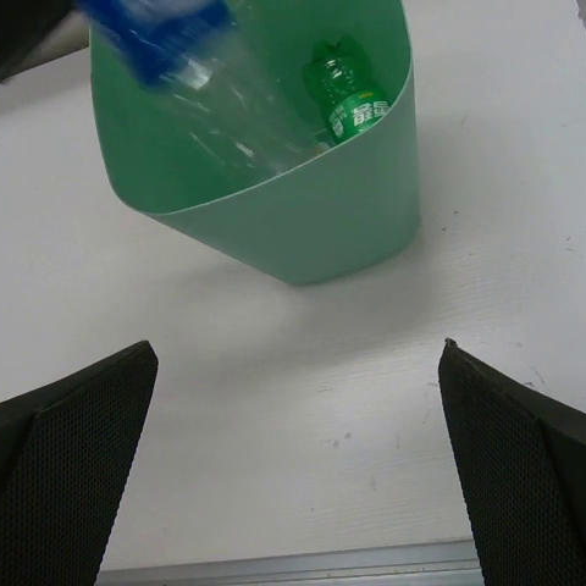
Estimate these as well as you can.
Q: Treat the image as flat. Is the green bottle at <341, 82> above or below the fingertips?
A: above
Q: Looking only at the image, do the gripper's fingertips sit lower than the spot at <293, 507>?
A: no
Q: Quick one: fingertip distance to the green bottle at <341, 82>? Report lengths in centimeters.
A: 33.6
